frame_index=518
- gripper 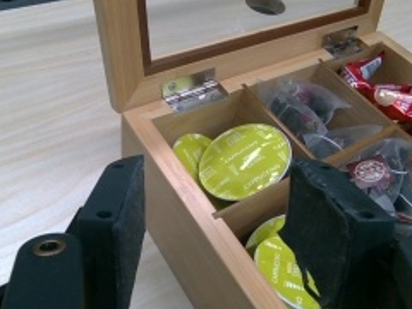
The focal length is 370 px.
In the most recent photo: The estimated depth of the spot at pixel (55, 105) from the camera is 30.2 cm.
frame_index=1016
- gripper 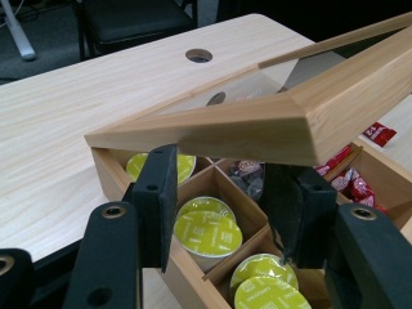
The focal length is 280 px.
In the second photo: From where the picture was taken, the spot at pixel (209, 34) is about 56.9 cm away.
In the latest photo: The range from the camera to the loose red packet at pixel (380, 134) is 39.4 cm.
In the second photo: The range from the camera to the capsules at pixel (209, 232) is 21.5 cm.
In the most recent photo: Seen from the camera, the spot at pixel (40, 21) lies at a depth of 175.4 cm.
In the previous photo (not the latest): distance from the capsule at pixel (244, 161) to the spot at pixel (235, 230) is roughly 3.8 cm
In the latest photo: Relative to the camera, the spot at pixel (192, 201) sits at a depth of 24.3 cm.
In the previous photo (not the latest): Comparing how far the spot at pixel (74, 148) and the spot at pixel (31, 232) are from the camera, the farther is the spot at pixel (74, 148).
